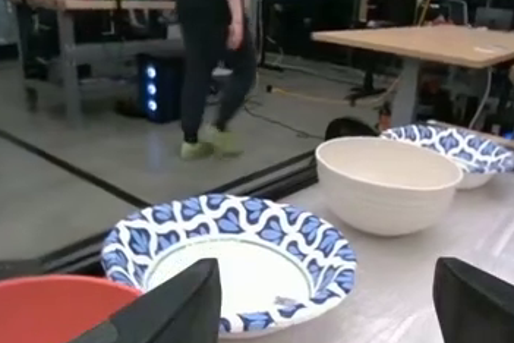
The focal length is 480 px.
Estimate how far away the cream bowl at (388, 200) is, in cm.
47.0
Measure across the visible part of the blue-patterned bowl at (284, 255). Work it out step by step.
Real size ≈ 18.2 cm
Opposite edges: (103, 266), (355, 266)
Size in pixels = 355 - 103 = 252 px
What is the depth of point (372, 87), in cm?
347.3
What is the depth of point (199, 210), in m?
0.42
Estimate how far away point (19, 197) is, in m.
1.95
